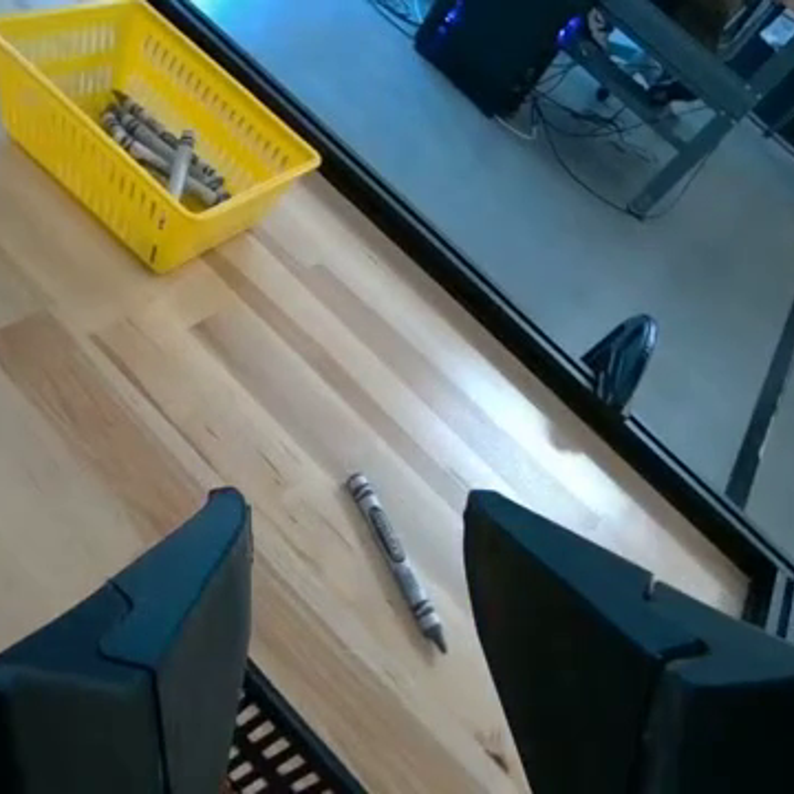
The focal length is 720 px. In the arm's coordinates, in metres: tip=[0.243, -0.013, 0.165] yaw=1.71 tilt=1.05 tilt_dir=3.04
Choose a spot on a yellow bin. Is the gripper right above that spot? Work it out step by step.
Yellow bin: at (80, 51)
Going straight down, the gripper lands at: (127, 748)
Error right in the picture: about -0.086 m
Error up in the picture: about 0.346 m
Picture right, in the arm's axes = (cos(yaw), sin(yaw)) = (cos(1.71), sin(1.71)) = (-0.139, 0.990)
Picture up, in the arm's axes = (-sin(yaw), cos(yaw)) = (-0.990, -0.139)
Move = error right * picture right + error up * picture up = -0.086 * (-0.139, 0.990) + 0.346 * (-0.990, -0.139) = (-0.331, -0.133) m
Target = tip + move = (0.243, -0.013) + (-0.331, -0.133) = (-0.088, -0.146) m
Length of the move = sqrt((-0.331)^2 + (-0.133)^2) = 0.357 m
Lined up (within 0.02 m)? 0.357 >= 0.02, so no
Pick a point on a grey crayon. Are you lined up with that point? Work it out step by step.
Grey crayon: at (365, 495)
Going straight down, the gripper lands at: (127, 748)
Error right in the picture: about 0.098 m
Error up in the picture: about 0.121 m
Picture right, in the arm's axes = (cos(yaw), sin(yaw)) = (cos(1.71), sin(1.71)) = (-0.139, 0.990)
Picture up, in the arm's axes = (-sin(yaw), cos(yaw)) = (-0.990, -0.139)
Move = error right * picture right + error up * picture up = 0.098 * (-0.139, 0.990) + 0.121 * (-0.990, -0.139) = (-0.133, 0.080) m
Target = tip + move = (0.243, -0.013) + (-0.133, 0.080) = (0.110, 0.067) m
Length of the move = sqrt((-0.133)^2 + 0.080^2) = 0.155 m
Lined up (within 0.02 m)? 0.155 >= 0.02, so no
